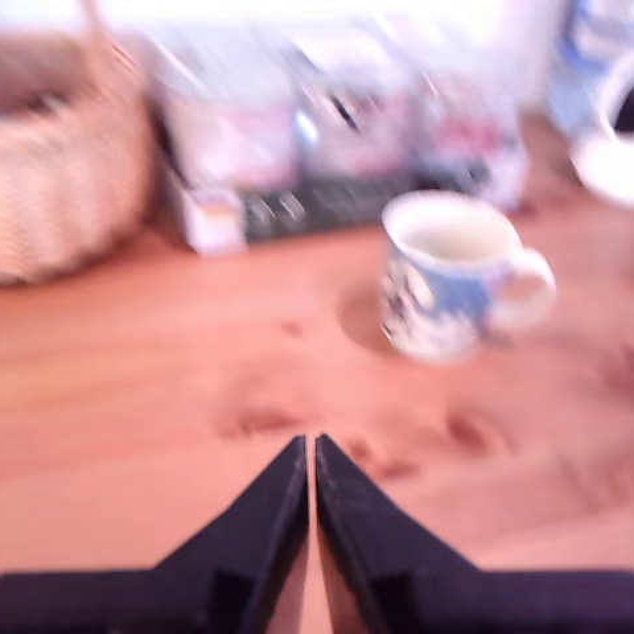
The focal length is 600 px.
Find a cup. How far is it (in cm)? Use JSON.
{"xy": [456, 254], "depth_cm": 42.5}
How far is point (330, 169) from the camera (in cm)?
49.0
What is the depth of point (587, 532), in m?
0.32
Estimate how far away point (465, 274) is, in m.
0.35
